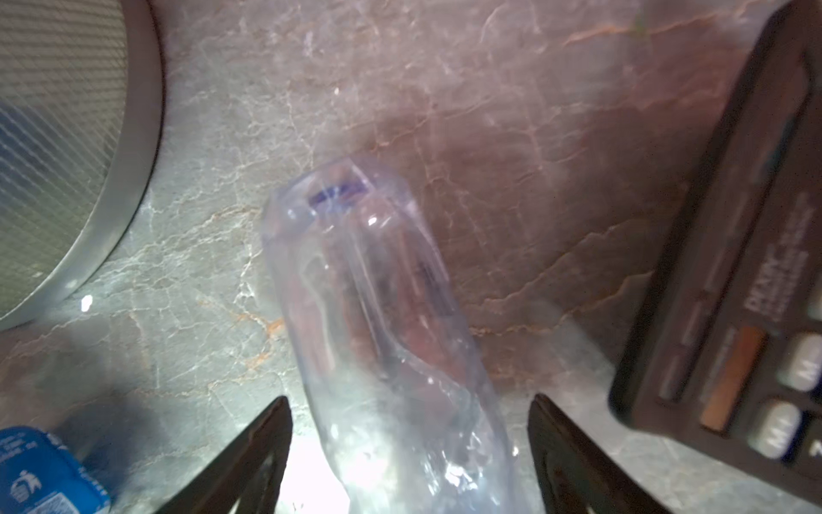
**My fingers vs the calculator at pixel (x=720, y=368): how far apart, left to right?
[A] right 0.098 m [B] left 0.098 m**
[A] right 0.098 m

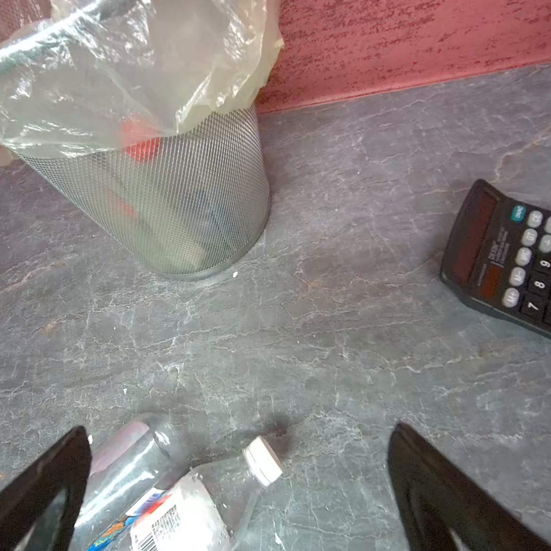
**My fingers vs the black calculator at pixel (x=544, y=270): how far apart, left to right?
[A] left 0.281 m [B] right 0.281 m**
[B] right 0.281 m

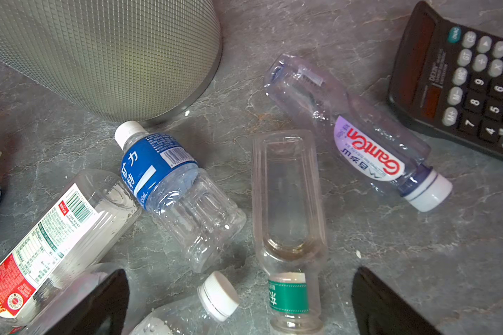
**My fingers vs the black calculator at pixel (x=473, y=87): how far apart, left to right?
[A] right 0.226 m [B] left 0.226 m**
[A] right 0.226 m

